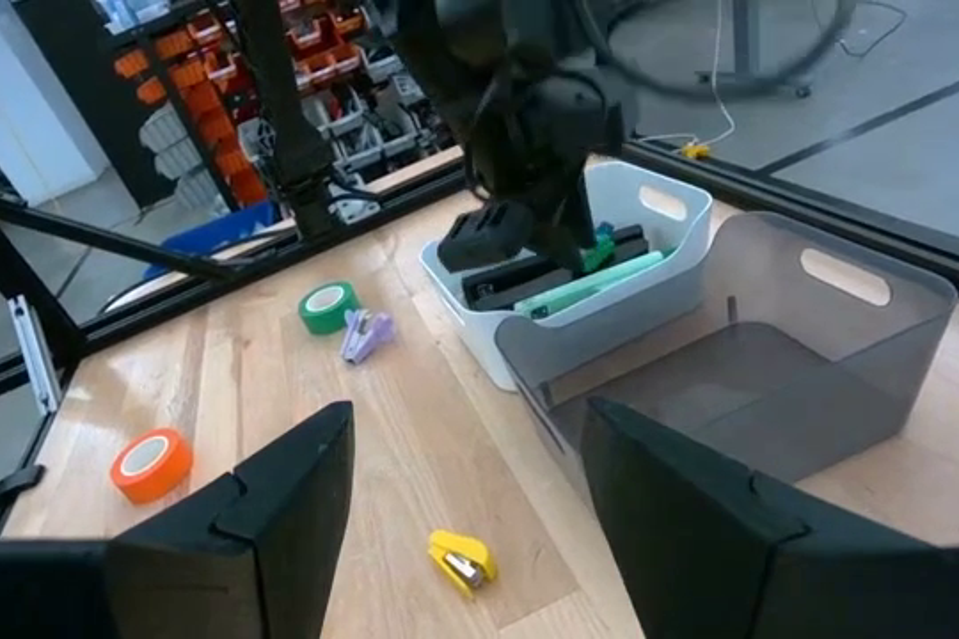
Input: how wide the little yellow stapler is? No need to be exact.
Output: 25 mm
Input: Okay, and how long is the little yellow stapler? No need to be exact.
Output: 37 mm
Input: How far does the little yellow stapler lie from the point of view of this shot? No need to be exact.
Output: 315 mm
